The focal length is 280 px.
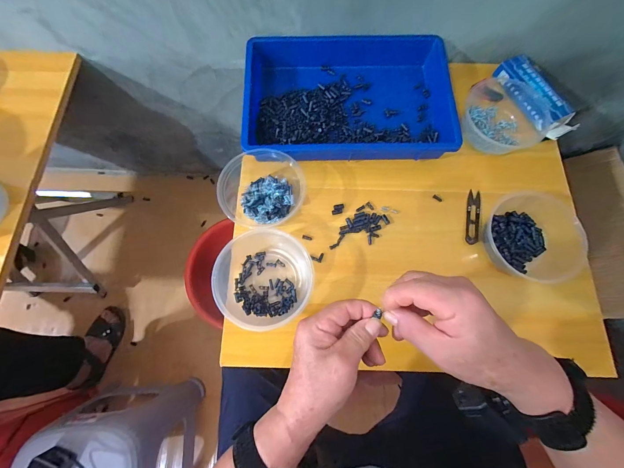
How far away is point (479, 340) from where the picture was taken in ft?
0.709

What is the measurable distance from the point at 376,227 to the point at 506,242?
211 mm

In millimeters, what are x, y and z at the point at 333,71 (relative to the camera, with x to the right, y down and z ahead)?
(43, -329, 563)

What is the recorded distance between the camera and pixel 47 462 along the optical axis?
534 millimetres

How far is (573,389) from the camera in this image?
0.223 meters

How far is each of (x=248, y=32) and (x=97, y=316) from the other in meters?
0.936

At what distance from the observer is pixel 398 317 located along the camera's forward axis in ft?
0.844

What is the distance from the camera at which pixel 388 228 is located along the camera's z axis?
47.7 centimetres

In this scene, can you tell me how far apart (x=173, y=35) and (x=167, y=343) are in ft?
2.879

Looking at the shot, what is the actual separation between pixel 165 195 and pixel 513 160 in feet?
3.506

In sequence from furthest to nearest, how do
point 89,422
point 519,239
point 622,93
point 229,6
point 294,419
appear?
point 622,93 > point 89,422 > point 229,6 > point 519,239 > point 294,419

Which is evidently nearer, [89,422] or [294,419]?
[294,419]

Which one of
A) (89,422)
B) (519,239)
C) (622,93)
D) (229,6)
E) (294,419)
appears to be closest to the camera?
(294,419)

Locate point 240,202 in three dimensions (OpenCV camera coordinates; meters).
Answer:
(-0.126, -0.054, 0.485)

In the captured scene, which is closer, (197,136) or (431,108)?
(431,108)

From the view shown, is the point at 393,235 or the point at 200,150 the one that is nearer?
the point at 393,235

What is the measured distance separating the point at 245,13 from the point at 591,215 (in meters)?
0.998

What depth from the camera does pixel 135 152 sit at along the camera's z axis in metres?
0.989

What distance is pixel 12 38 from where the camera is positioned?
0.567 meters

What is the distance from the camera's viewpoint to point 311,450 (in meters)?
0.273

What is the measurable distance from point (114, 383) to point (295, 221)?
33.53 inches

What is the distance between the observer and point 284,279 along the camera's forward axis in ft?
1.478

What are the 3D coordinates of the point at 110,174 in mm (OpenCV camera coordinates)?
(-817, -240, 1123)
